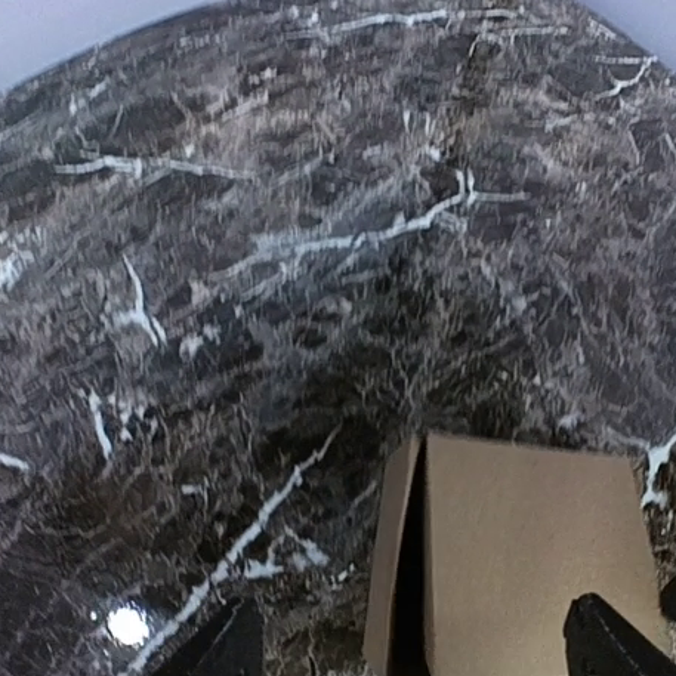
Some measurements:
Q1. From the wrist camera's view, if the gripper slides left, is it moving away from or toward the small bright glare located at (x=129, y=627)?
A1. toward

Q2. Going by the picture, should the box located at (x=497, y=533) be shifted right or left to make it less off-centre?
A2. left

